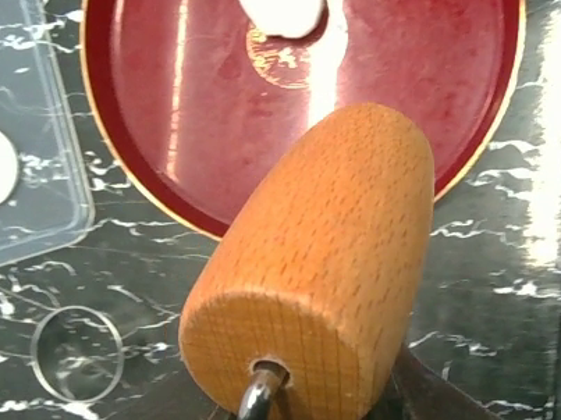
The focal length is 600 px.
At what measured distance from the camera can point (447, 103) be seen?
1.336 ft

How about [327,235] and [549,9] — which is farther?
[549,9]

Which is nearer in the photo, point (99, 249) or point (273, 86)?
point (273, 86)

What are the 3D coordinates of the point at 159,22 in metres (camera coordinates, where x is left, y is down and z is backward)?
(0.087, -0.136, -0.455)

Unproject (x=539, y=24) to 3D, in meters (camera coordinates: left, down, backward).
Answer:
(-0.174, -0.124, -0.399)

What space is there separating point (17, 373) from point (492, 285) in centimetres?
36.9

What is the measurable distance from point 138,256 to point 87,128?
10.5 cm

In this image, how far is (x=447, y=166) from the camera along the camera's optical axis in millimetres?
405

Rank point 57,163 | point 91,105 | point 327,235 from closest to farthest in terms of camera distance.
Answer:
point 327,235
point 91,105
point 57,163

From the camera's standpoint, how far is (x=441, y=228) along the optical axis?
0.410m

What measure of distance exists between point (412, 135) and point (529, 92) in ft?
1.091

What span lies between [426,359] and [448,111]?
172 mm

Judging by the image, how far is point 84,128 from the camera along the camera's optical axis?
47.0 cm

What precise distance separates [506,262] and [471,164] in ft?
0.245

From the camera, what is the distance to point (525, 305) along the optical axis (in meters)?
0.396

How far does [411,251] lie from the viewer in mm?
87

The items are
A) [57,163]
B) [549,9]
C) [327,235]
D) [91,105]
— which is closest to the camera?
[327,235]

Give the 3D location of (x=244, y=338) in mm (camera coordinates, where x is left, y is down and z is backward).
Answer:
(4, 16, -75)

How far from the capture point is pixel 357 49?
422mm

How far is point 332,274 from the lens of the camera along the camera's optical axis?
0.072 m

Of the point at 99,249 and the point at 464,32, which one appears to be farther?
the point at 99,249

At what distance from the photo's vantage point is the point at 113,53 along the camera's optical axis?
0.462 metres

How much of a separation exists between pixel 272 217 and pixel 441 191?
0.322 meters
